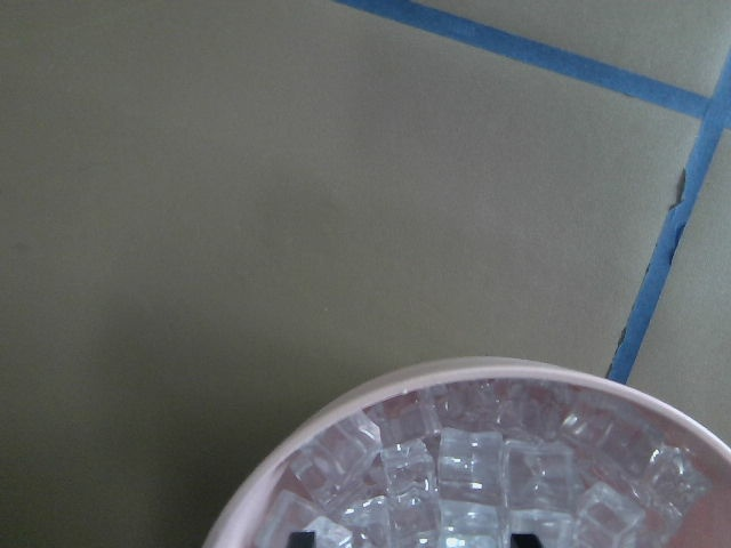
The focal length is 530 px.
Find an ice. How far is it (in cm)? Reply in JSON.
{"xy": [471, 456], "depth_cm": 20.1}
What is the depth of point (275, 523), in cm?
21.4
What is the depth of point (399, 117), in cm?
24.3
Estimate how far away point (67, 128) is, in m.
0.24
